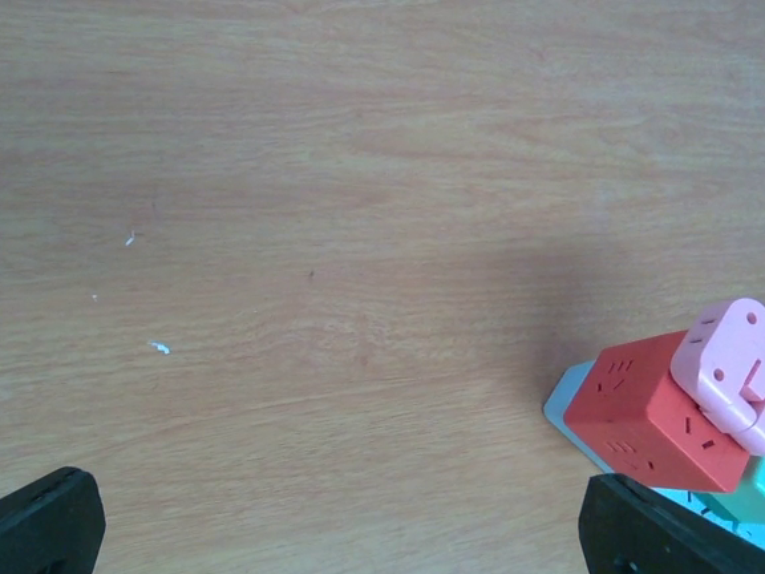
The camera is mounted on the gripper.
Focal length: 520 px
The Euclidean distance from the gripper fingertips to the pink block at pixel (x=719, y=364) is 219 millimeters.
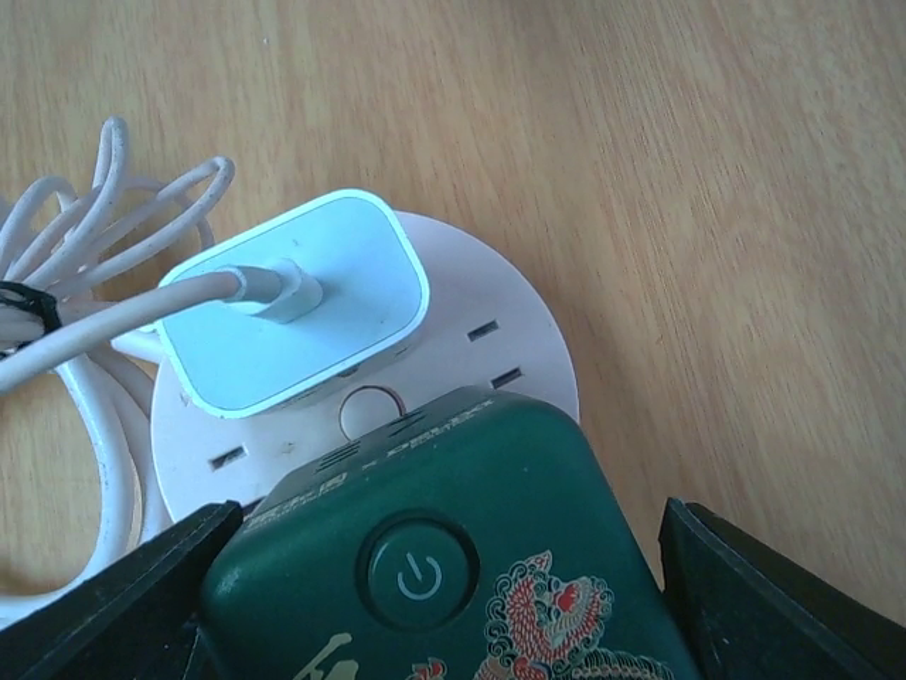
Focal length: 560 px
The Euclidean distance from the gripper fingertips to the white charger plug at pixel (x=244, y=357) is 48 millimeters.
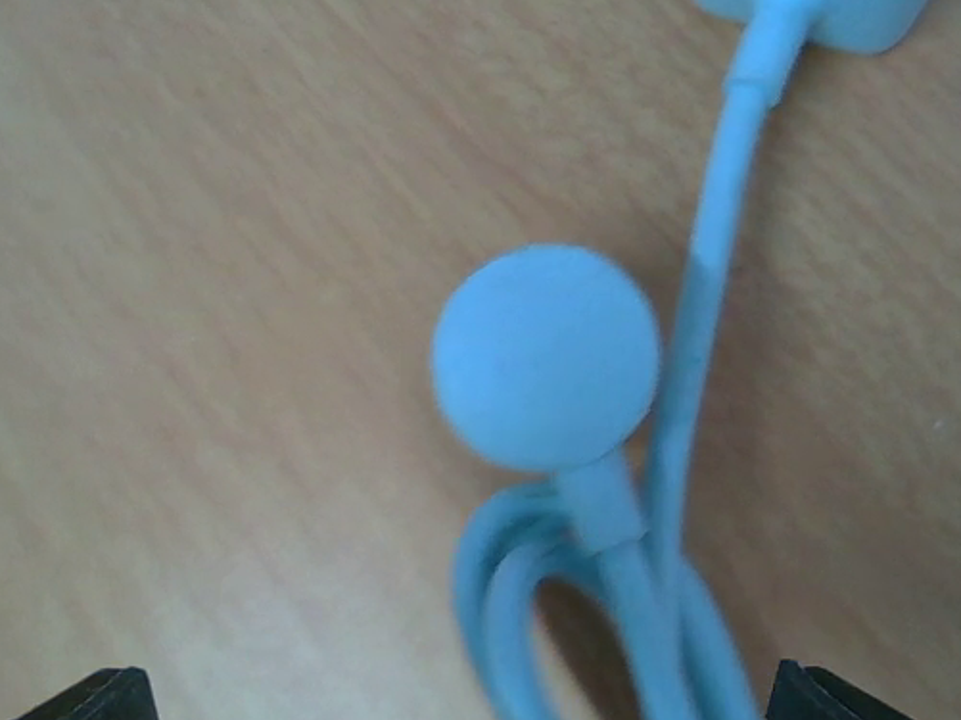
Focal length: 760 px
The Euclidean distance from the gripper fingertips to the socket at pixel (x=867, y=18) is 132 millimeters.
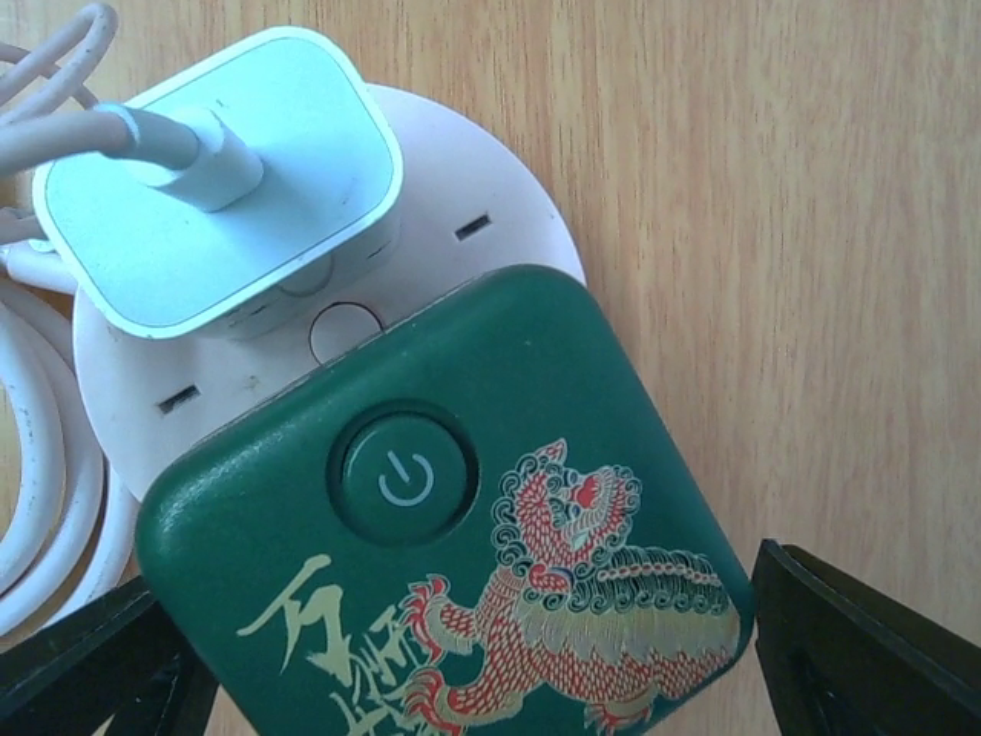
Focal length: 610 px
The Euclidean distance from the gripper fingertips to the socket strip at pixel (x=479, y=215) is 69 millimeters.
